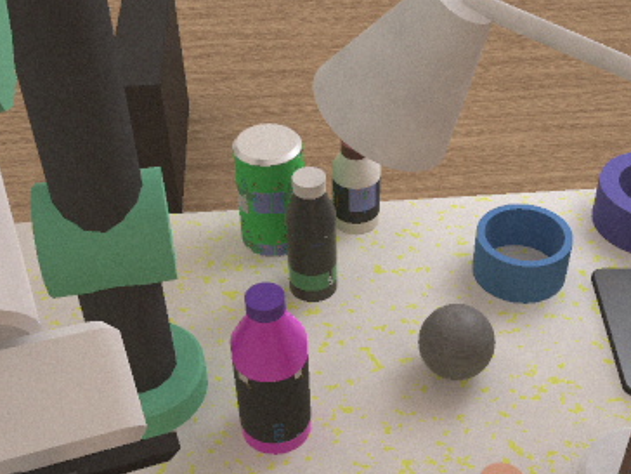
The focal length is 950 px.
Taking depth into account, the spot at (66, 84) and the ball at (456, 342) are 38.1 cm apart.
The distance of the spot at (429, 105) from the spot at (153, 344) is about 34.5 cm.
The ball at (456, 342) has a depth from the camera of 79.1 cm.
